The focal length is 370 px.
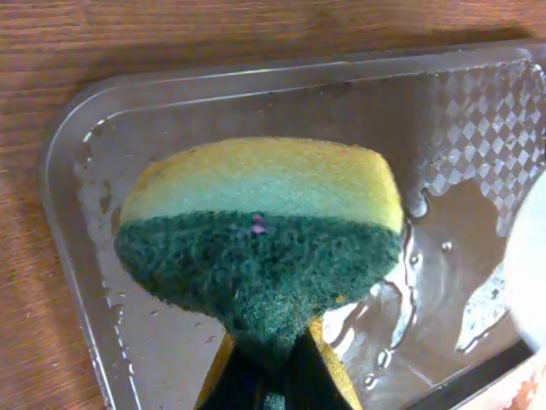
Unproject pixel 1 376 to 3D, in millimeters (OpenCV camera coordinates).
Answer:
(-136, 86, 185)

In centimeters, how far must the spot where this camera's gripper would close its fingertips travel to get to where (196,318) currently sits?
13.9

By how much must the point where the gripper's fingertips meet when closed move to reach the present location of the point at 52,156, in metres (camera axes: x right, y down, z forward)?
(-0.102, -0.056, 0.076)

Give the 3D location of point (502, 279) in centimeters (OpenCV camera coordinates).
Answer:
(21.7, 7.1, 34.3)

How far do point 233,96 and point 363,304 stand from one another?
0.578 feet

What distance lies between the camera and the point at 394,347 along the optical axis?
0.30m

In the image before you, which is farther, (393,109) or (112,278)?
(393,109)

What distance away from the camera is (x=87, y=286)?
0.19 metres

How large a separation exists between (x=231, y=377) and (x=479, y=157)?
0.30m

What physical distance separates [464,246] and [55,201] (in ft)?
0.99

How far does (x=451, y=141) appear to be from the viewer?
284 mm

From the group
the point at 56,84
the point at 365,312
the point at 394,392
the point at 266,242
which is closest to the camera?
the point at 266,242

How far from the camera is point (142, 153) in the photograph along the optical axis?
0.19 meters

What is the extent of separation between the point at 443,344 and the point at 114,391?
267 mm

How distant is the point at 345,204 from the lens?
7.4cm

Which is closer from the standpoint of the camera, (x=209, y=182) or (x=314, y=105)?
(x=209, y=182)

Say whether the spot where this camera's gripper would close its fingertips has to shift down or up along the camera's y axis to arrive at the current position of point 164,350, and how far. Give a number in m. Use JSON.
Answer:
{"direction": "down", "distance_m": 0.051}

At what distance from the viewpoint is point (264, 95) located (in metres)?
0.21

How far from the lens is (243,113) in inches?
8.35

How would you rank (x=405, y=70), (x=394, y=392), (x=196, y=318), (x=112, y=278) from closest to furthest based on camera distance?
1. (x=112, y=278)
2. (x=196, y=318)
3. (x=405, y=70)
4. (x=394, y=392)

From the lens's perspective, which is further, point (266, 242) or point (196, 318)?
point (196, 318)

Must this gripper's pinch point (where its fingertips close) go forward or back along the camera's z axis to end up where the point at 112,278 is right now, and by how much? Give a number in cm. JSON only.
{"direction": "forward", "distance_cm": 10.2}

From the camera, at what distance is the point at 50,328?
0.19m

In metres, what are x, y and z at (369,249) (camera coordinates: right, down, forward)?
(0.019, 0.009, 0.074)

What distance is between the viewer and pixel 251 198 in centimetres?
7.1

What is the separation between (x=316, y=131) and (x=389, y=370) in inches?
8.08
